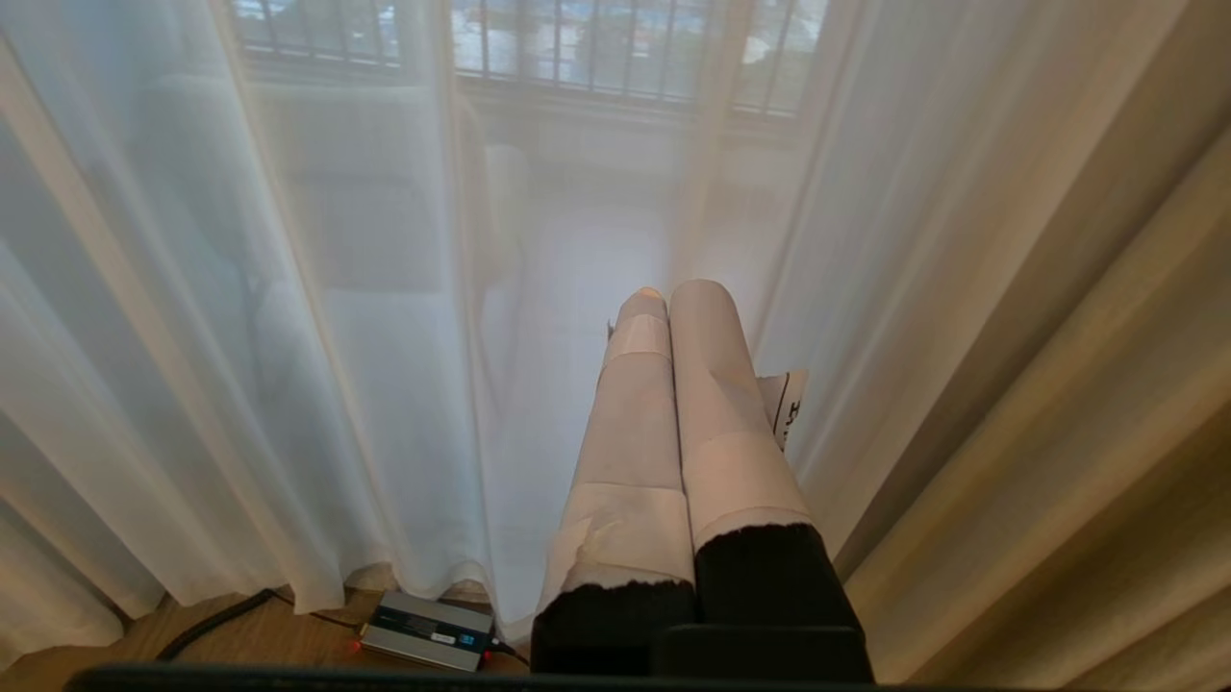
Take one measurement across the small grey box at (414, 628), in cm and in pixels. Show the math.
True span ≈ 22.3 cm
Edges: (370, 618), (489, 647)
Apparent span = √((489 - 370)² + (647 - 618)²) = 122 px
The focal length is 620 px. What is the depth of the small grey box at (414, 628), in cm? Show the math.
Distance = focal length · true span / apparent span = 620 · 22.3 / 122 = 113.3 cm
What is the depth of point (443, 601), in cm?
115.4
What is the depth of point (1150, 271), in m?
0.437
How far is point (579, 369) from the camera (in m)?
0.704
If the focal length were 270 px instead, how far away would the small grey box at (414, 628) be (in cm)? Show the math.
Distance = focal length · true span / apparent span = 270 · 22.3 / 122 = 49.4 cm
